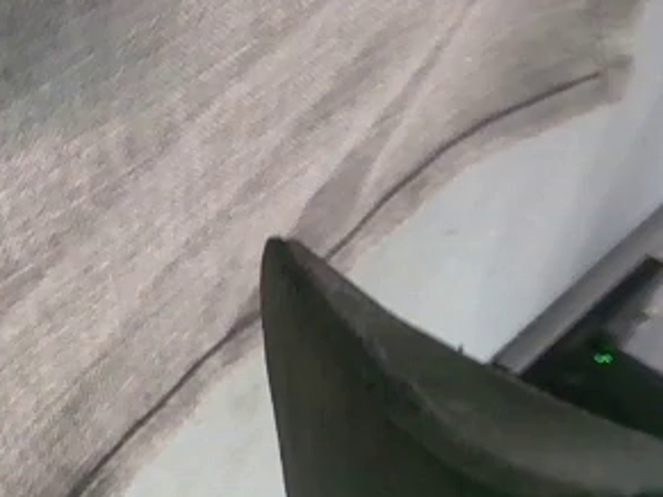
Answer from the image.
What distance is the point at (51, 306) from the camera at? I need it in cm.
16.7 centimetres.
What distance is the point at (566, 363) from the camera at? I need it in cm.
53.2 centimetres.
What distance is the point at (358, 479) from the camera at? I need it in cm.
9.7 centimetres.
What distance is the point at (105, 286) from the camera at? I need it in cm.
17.7 centimetres.
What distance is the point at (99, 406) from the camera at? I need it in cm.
19.5 centimetres.
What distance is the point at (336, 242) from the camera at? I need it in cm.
24.7 centimetres.
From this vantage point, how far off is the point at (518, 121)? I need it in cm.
29.4 centimetres.
